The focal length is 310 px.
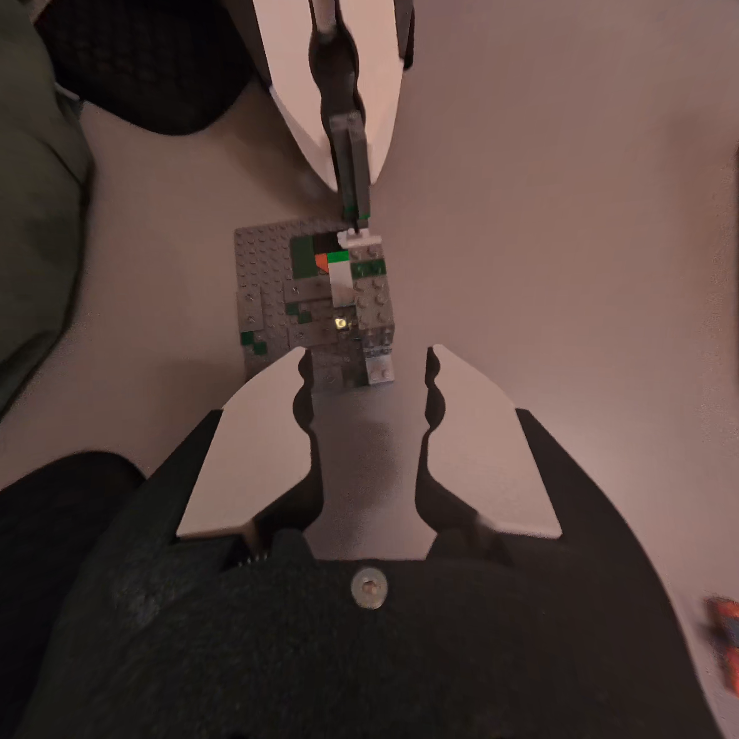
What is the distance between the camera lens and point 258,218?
23.2 cm

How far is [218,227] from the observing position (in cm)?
23.2

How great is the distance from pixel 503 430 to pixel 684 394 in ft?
0.651

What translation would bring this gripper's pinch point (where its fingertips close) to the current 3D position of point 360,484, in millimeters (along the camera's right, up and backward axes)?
(-6, -81, -51)

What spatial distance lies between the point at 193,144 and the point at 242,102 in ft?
0.174

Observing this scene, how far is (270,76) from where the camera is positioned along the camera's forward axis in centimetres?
15.7

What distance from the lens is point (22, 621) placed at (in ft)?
0.555

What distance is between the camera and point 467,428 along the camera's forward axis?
0.085 m

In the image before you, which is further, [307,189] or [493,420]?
[307,189]

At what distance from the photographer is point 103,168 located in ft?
0.803

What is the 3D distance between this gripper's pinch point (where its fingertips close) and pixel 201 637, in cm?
11.3

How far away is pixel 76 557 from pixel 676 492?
13.86 inches

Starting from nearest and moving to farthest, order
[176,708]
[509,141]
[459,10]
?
1. [176,708]
2. [509,141]
3. [459,10]

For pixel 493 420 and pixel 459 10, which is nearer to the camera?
pixel 493 420

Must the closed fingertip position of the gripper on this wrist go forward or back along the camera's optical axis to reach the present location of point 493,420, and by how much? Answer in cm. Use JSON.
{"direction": "back", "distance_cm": 5.6}

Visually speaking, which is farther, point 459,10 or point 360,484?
point 459,10

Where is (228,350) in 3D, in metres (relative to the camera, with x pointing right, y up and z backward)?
(-0.097, 0.013, -0.215)

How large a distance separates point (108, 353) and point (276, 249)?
0.138m

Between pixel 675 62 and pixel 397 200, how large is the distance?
24.5 centimetres

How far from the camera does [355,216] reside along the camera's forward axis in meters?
0.217

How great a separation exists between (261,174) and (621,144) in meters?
0.271

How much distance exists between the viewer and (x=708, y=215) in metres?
0.218

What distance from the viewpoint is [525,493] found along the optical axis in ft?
0.225

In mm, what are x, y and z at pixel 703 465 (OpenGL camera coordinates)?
(203, -58, -189)

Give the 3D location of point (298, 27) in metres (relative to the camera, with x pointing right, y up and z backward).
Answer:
(-0.035, 0.166, -0.151)

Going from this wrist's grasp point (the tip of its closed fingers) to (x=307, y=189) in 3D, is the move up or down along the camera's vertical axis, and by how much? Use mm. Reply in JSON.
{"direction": "up", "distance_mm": 128}

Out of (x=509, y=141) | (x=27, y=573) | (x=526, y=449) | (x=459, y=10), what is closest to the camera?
(x=526, y=449)
